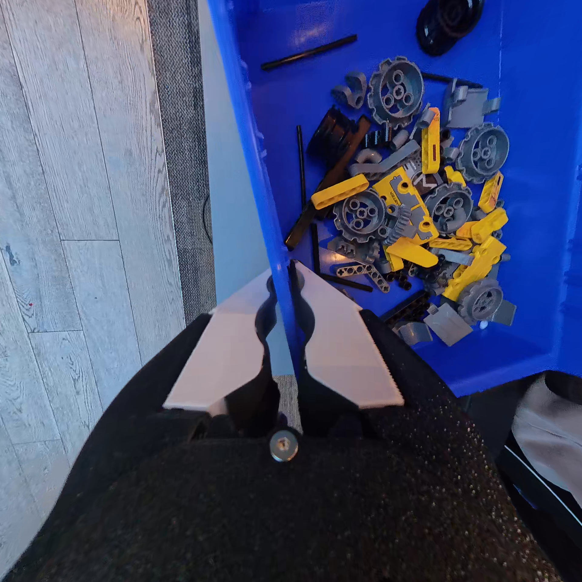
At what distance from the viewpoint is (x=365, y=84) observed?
15.0cm

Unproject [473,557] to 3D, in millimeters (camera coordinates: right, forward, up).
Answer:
(29, 39, -42)

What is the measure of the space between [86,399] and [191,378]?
119.1 cm

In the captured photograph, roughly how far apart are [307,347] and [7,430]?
143.8 cm

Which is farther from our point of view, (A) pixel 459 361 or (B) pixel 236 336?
(A) pixel 459 361

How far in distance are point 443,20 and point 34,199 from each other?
103.5 cm

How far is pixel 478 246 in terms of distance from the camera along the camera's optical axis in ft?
0.652

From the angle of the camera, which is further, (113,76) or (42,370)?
(42,370)

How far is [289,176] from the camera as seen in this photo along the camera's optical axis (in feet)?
0.539

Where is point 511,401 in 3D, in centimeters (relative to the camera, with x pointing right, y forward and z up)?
(33.1, 36.8, -16.6)

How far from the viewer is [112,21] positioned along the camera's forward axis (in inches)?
25.17

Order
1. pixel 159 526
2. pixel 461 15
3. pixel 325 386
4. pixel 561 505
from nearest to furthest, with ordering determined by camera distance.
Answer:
pixel 159 526
pixel 325 386
pixel 461 15
pixel 561 505

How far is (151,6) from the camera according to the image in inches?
25.31

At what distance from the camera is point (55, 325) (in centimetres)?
83.2

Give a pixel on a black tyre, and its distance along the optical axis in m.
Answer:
(447,22), 0.146 m

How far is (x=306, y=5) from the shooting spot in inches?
5.55

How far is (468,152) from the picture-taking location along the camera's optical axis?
174 mm

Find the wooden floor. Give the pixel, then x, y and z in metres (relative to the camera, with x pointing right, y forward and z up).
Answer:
[78, 188], at (-0.636, 0.732, 0.306)

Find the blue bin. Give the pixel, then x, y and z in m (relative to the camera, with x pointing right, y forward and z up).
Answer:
(252, 132), at (-0.013, 0.084, 0.055)

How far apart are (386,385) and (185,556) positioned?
0.182ft
